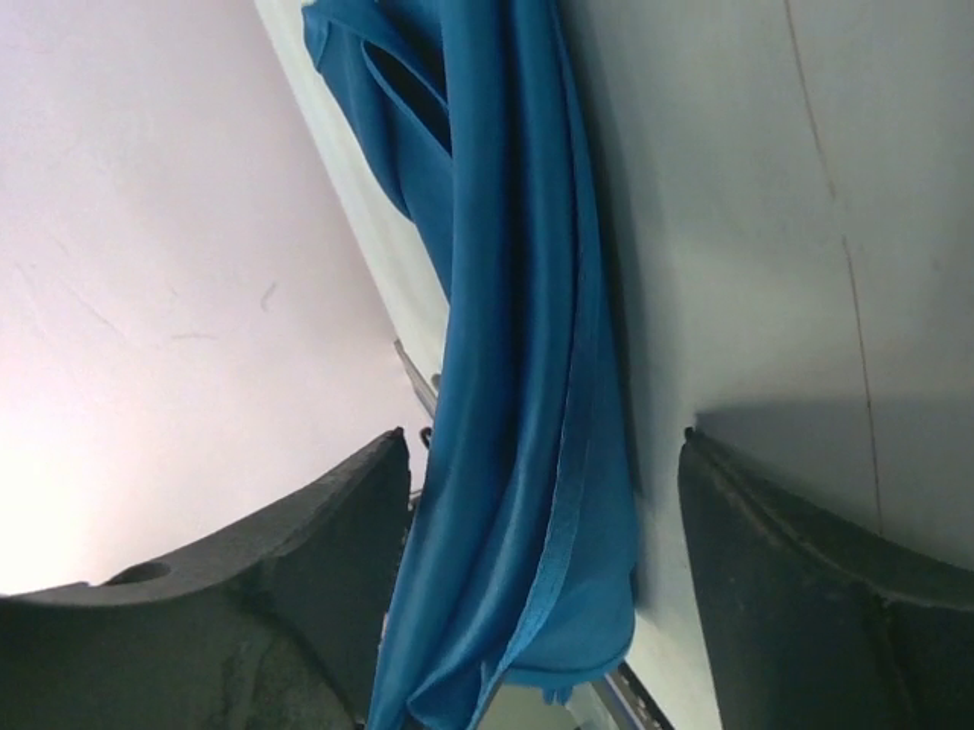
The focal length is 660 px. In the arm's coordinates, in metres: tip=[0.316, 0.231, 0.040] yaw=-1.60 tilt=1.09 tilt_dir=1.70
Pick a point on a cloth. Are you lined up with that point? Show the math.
Cloth: pixel (422, 105)
Spot straight below the gripper: (655, 386)
Offset right in the image ≈ -0.107 m
Offset up in the image ≈ 0.010 m
Image right, in the arm's axes = (cos(yaw), sin(yaw)) = (cos(-1.60), sin(-1.60)) = (-0.029, -1.000)
Image up, in the arm's axes = (-sin(yaw), cos(yaw)) = (1.000, -0.029)
Move = offset right · image right + offset up · image up = -0.107 · (-0.029, -1.000) + 0.010 · (1.000, -0.029) = (0.013, 0.107) m
New position = tip + move = (0.316, 0.231) + (0.013, 0.107) = (0.329, 0.338) m
Distance to move = √(0.013² + 0.107²) = 0.108 m
Lined up (within 0.02 m)? 0.108 ≥ 0.02, so no
